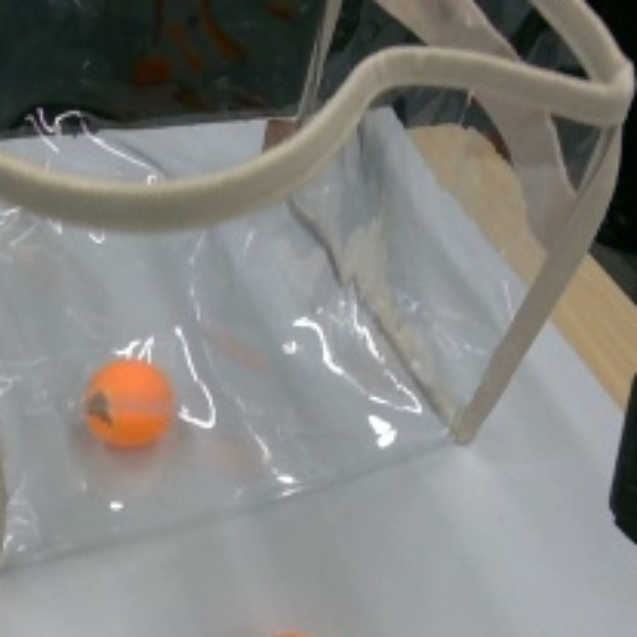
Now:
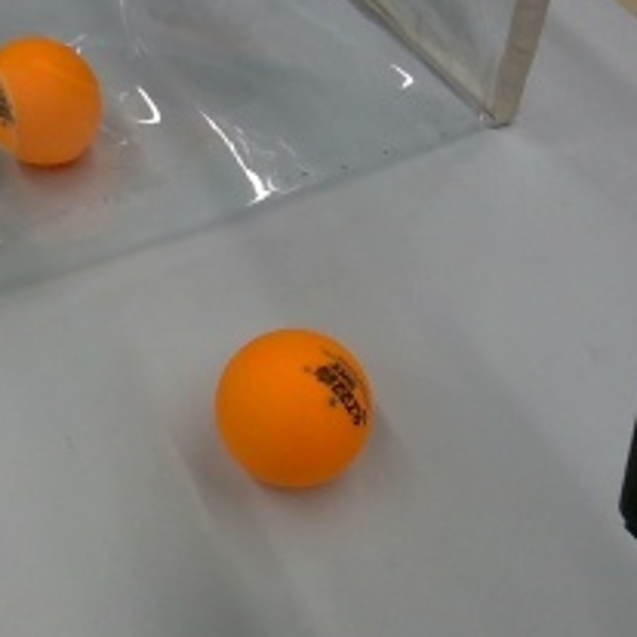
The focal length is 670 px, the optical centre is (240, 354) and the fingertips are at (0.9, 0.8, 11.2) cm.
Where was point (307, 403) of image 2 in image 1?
out of view
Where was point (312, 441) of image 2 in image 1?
out of view
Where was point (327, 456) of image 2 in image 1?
out of view
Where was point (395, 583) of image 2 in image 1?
out of view
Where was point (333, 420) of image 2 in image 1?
out of view
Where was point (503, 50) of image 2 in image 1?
[478, 383]
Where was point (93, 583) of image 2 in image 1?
out of view
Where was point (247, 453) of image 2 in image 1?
out of view
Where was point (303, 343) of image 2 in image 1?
out of view
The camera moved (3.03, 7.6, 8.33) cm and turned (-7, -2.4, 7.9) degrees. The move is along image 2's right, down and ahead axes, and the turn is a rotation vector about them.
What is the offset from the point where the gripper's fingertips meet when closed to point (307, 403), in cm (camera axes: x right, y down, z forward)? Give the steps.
Match in image 1: out of view, so can't triangulate
Depth ≈ 15.2 cm
Right of the camera = (x − centre x) × depth / focal length = (307 − 240) × 15.2 / 670 = 1.5 cm
Down from the camera = (y − centre y) × depth / focal length = (403 − 354) × 15.2 / 670 = 1.1 cm
From the fingertips = (right, down, depth) − fingertips = (1.5, 1.1, 15.2) − (0.9, 0.8, 11.2) = (0.6, 0.3, 4.0) cm
Would the fingertips close on that exact spot? no
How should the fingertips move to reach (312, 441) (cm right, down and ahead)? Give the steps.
Match in image 1: out of view, so can't triangulate
Depth ≈ 15.3 cm
Right of the camera = (x − centre x) × depth / focal length = (312 − 240) × 15.3 / 670 = 1.6 cm
Down from the camera = (y − centre y) × depth / focal length = (441 − 354) × 15.3 / 670 = 2.0 cm
From the fingertips = (right, down, depth) − fingertips = (1.6, 2.0, 15.3) − (0.9, 0.8, 11.2) = (0.7, 1.2, 4.1) cm
Would the fingertips close on that exact spot? no
